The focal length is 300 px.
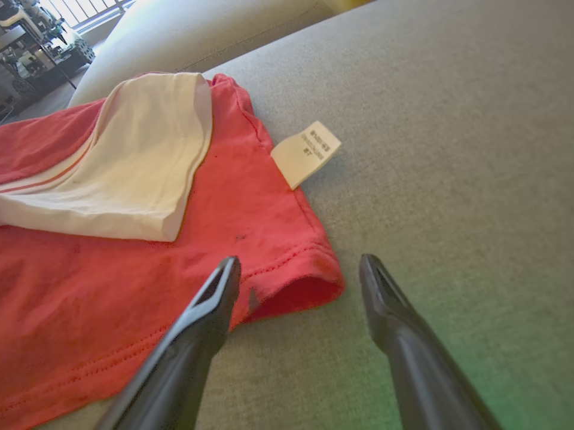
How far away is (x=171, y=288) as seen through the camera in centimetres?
12.6

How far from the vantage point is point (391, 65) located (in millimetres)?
198

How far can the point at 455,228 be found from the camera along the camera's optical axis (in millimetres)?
115

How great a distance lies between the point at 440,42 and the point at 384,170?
0.123 meters

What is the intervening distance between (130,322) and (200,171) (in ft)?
0.289

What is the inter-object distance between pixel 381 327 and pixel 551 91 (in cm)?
15.4

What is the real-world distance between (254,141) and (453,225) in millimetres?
111

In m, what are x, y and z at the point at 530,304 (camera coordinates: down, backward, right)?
(0.030, -0.092, 0.081)

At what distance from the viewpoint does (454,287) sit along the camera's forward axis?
0.336 ft

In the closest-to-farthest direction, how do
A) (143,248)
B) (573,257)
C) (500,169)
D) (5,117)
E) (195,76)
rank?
1. (573,257)
2. (500,169)
3. (143,248)
4. (195,76)
5. (5,117)

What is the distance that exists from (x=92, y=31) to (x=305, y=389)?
4187mm

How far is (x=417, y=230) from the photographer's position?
0.119 m

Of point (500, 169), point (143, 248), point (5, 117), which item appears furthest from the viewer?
point (5, 117)

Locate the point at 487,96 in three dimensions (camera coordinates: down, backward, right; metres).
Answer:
(-0.062, -0.153, 0.104)

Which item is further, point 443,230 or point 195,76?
point 195,76

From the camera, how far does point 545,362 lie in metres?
0.082

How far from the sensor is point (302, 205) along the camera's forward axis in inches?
5.37

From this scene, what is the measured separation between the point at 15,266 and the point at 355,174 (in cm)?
17.8

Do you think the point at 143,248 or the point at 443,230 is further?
the point at 143,248

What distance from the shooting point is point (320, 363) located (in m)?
0.100

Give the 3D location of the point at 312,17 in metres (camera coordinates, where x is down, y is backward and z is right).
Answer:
(-0.342, -0.532, 0.044)

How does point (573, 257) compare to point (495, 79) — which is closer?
point (573, 257)

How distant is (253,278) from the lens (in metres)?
0.114
